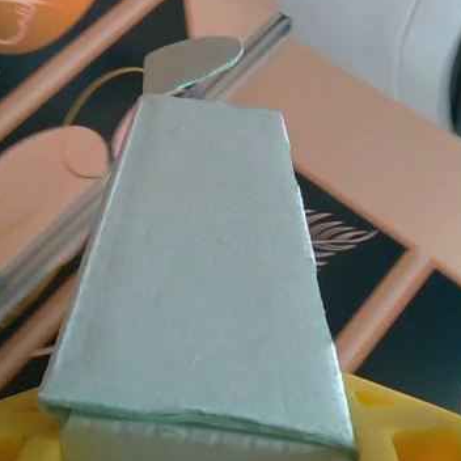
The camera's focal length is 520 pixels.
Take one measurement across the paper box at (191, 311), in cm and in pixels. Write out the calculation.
True span ≈ 3.9 cm
Opposite edges: (71, 311), (322, 311)
Span in the image = 322 - 71 = 251 px
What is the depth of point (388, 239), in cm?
76.7
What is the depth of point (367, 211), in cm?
78.7
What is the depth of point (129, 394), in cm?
6.7
